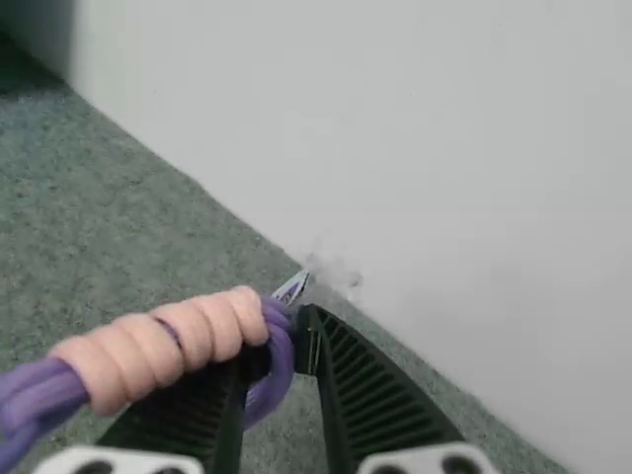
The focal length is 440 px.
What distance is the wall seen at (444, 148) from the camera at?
about 26.9 centimeters
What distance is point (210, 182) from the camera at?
about 36.5 centimeters
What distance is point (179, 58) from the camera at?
about 31.4 centimeters
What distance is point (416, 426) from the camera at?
about 8.3 centimeters
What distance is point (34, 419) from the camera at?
about 7.5 centimeters
